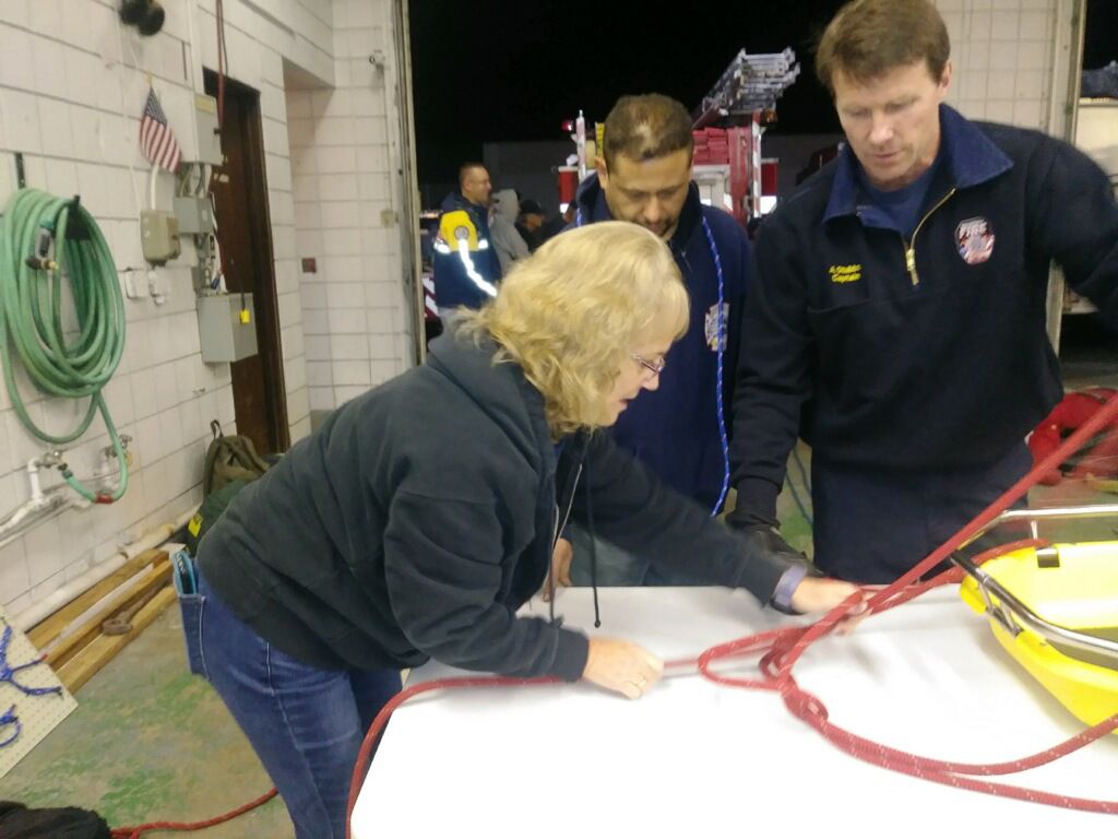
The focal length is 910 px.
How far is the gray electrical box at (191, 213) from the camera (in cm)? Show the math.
Edge pixels: (174, 216), (213, 216)
Physical size ~ 15.6 cm
Size in the image = 213 - 174 = 39 px
Depth = focal length * physical size / size in the image = 910 * 15.6 / 39 = 364.0 cm
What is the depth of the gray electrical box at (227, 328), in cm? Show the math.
Edge pixels: (227, 292), (227, 363)
Physical size ~ 29.6 cm
Size in the image = 363 - 292 = 71 px
Depth = focal length * physical size / size in the image = 910 * 29.6 / 71 = 379.4 cm
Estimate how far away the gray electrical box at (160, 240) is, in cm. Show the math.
Edge pixels: (160, 210), (160, 265)
Physical size ~ 20.4 cm
Size in the image = 265 - 210 = 55 px
Depth = focal length * physical size / size in the image = 910 * 20.4 / 55 = 337.5 cm
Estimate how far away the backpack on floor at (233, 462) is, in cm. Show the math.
Edge pixels: (214, 419), (214, 492)
Physical size ~ 30.3 cm
Size in the image = 492 - 419 = 73 px
Depth = focal length * physical size / size in the image = 910 * 30.3 / 73 = 377.7 cm
